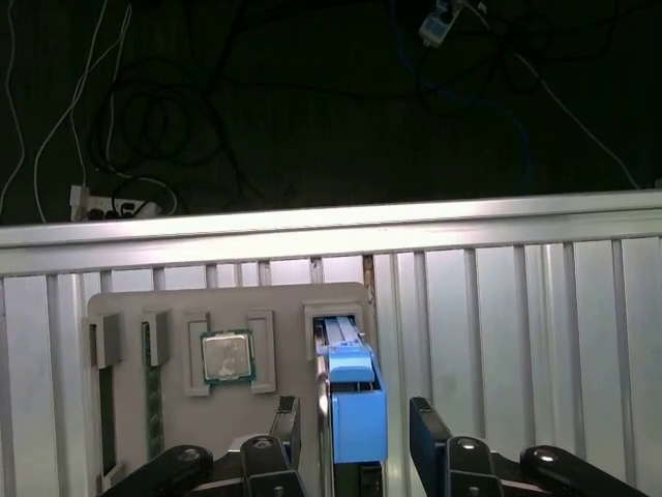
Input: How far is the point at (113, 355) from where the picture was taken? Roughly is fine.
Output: 286 mm
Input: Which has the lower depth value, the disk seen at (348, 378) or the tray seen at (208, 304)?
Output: the disk
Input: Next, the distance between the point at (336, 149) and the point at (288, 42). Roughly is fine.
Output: 325 mm
